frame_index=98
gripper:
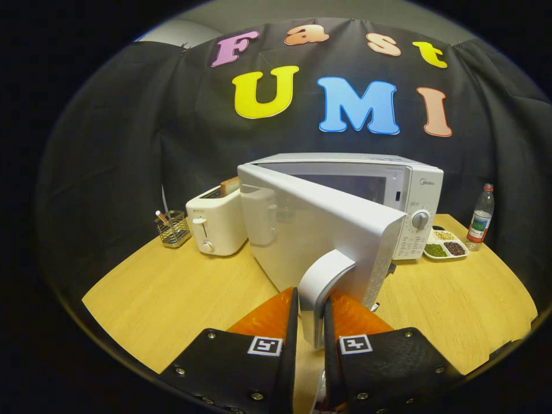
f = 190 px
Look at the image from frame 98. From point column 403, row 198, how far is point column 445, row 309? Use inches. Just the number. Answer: 10.0
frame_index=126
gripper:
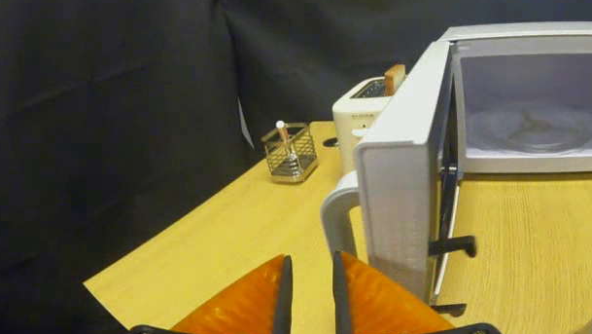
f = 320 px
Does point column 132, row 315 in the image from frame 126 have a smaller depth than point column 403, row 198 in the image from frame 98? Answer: no
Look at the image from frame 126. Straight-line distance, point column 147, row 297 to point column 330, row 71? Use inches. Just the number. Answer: 31.7
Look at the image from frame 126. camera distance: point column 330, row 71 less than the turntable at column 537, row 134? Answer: no
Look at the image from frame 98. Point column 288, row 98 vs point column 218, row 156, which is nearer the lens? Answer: point column 288, row 98
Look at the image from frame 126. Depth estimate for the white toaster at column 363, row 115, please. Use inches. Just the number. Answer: 18.4
